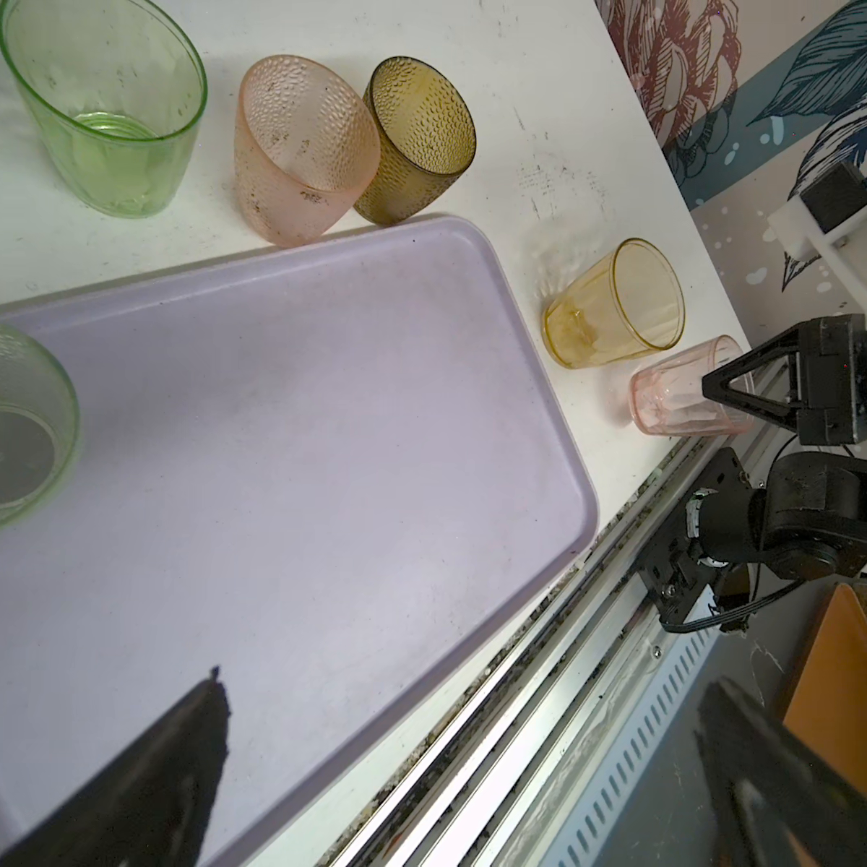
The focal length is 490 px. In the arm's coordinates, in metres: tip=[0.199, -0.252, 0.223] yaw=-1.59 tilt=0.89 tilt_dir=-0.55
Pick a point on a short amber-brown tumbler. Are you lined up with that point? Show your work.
Short amber-brown tumbler: at (415, 103)
Spot straight below the gripper: (253, 616)
Offset right in the picture ~ 0.060 m
Offset up in the picture ~ 0.301 m
Picture right, in the arm's axes = (cos(yaw), sin(yaw)) = (cos(-1.59), sin(-1.59)) = (-0.019, -1.000)
Picture up, in the arm's axes = (-sin(yaw), cos(yaw)) = (1.000, -0.019)
Move = offset right * picture right + offset up * picture up = 0.060 * (-0.019, -1.000) + 0.301 * (1.000, -0.019) = (0.300, -0.066) m
Target = tip + move = (0.199, -0.252) + (0.300, -0.066) = (0.499, -0.318) m
Distance to move = sqrt(0.300**2 + (-0.066)**2) = 0.307 m
Lined up (within 0.02 m)? 0.307 >= 0.02, so no
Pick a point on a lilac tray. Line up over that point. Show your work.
Lilac tray: at (323, 501)
Spot straight below the gripper: (253, 616)
Offset right in the picture ~ 0.034 m
Offset up in the picture ~ 0.060 m
Picture right, in the arm's axes = (cos(yaw), sin(yaw)) = (cos(-1.59), sin(-1.59)) = (-0.019, -1.000)
Picture up, in the arm's axes = (-sin(yaw), cos(yaw)) = (1.000, -0.019)
Move = offset right * picture right + offset up * picture up = 0.034 * (-0.019, -1.000) + 0.060 * (1.000, -0.019) = (0.059, -0.035) m
Target = tip + move = (0.199, -0.252) + (0.059, -0.035) = (0.258, -0.287) m
Distance to move = sqrt(0.059**2 + (-0.035)**2) = 0.069 m
Lined up before moving (within 0.02 m)? 0.069 >= 0.02, so no
